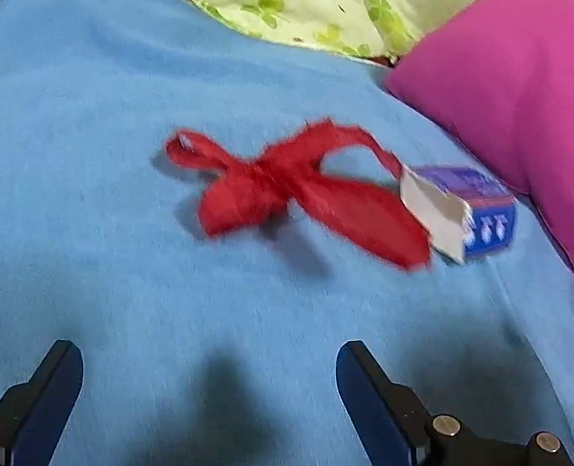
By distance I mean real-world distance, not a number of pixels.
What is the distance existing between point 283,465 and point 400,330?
0.337 feet

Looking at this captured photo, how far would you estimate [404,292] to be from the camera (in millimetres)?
233

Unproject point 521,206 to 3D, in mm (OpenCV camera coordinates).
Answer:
(250, -28, 360)

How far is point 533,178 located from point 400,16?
0.576 meters

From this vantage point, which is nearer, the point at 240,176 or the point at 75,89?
the point at 240,176

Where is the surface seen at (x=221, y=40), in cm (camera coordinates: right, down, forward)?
(-7.8, -26.2, 48.3)

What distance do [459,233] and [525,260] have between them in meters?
0.108

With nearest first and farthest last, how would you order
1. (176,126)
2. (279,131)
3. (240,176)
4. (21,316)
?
(21,316) < (240,176) < (176,126) < (279,131)

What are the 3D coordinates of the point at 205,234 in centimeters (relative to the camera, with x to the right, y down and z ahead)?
(-4.8, 0.1, 22.7)

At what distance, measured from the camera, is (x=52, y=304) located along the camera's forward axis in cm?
16.4

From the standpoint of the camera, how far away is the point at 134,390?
5.83 inches

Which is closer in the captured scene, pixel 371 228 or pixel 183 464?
pixel 183 464

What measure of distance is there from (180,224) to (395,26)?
0.752 m

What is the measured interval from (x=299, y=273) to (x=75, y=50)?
363 millimetres

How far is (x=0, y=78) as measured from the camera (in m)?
0.314

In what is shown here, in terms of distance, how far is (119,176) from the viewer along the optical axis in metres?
0.245

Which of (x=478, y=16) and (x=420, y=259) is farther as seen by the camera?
(x=478, y=16)

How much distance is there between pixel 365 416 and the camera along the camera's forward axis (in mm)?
94

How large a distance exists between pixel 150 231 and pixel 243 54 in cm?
33.0

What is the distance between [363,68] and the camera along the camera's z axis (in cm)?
58.9

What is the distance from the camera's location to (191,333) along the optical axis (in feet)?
0.583

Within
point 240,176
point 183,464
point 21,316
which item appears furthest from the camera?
point 240,176

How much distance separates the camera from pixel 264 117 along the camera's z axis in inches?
13.88
